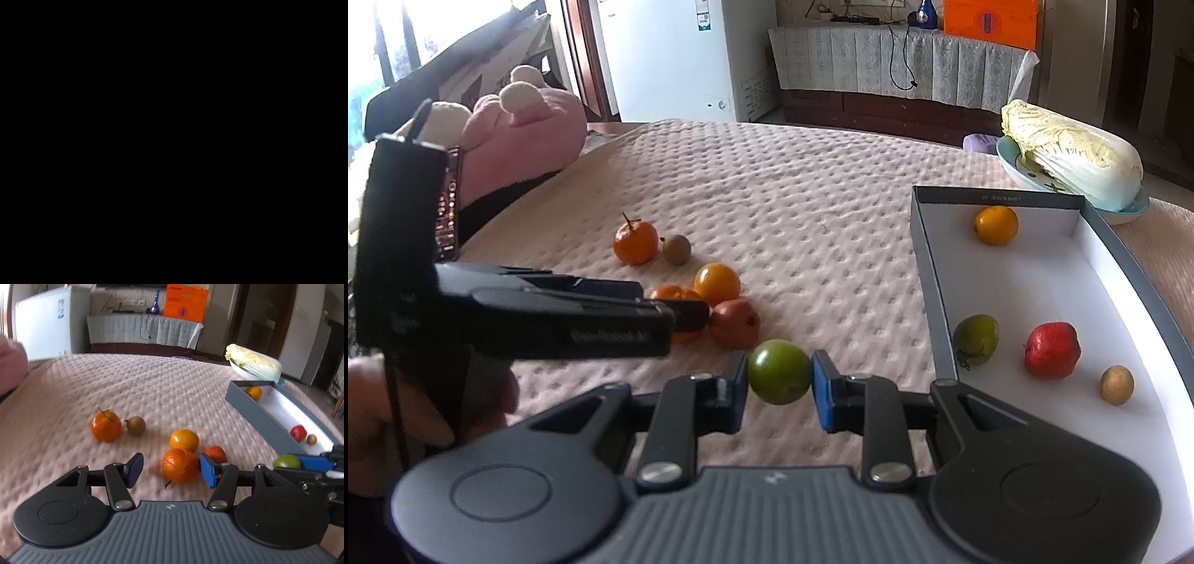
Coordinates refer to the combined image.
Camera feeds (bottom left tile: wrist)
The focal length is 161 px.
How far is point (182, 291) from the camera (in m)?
1.185
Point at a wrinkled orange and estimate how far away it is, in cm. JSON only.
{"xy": [180, 465], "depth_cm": 14.7}
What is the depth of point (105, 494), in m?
0.136
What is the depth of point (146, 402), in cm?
26.7
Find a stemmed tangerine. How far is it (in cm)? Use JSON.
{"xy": [105, 426], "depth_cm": 17.6}
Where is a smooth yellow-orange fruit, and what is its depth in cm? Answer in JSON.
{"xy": [184, 440], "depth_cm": 18.1}
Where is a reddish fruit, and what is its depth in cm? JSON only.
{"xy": [215, 453], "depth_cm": 15.4}
